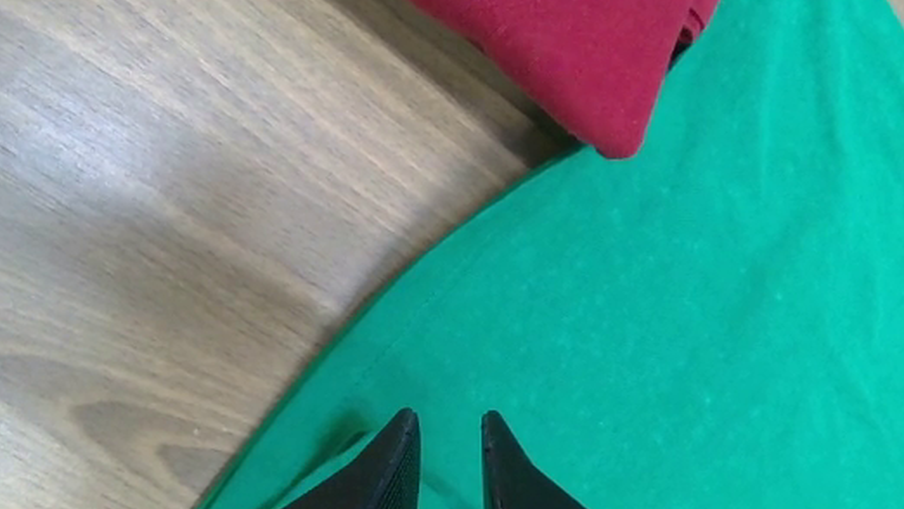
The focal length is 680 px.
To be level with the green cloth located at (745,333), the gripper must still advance 4 inches.
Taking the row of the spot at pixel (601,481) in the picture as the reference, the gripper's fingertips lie above it.
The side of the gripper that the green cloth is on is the right.
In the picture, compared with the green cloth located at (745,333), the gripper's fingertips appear lower.
